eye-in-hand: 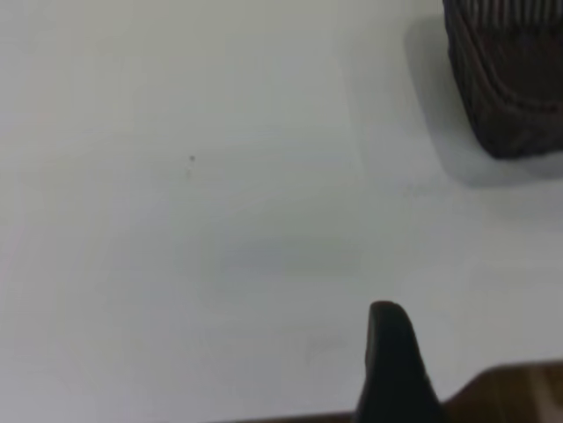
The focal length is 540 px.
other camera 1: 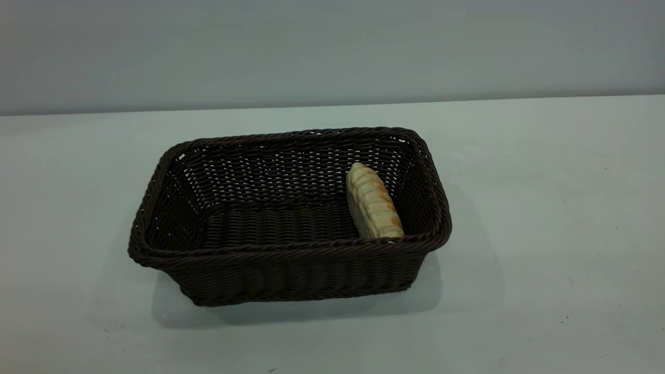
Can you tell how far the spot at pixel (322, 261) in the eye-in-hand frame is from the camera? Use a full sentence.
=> The camera sees the spot at pixel (322, 261) in the eye-in-hand frame at a depth of 45.1 centimeters.
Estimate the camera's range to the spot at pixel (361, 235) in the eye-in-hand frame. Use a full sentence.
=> By my estimate, the spot at pixel (361, 235) in the eye-in-hand frame is 46.1 centimeters from the camera.
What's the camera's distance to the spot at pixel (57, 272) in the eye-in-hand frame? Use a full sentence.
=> The spot at pixel (57, 272) in the eye-in-hand frame is at a depth of 45.3 centimeters.
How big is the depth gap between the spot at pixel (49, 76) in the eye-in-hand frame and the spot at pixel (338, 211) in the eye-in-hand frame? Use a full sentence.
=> The camera's distance to the spot at pixel (49, 76) in the eye-in-hand frame is greater than its distance to the spot at pixel (338, 211) in the eye-in-hand frame by 7.3 centimeters.
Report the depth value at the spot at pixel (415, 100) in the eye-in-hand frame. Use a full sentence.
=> The distance from the camera to the spot at pixel (415, 100) in the eye-in-hand frame is 52.0 centimeters.
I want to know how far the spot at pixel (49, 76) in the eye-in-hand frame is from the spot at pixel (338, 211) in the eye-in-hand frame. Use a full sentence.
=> The direct distance between the spot at pixel (49, 76) in the eye-in-hand frame and the spot at pixel (338, 211) in the eye-in-hand frame works out to 32.2 centimeters.
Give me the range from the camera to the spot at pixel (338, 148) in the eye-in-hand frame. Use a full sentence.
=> Looking through the camera, the spot at pixel (338, 148) in the eye-in-hand frame is about 49.9 centimeters away.
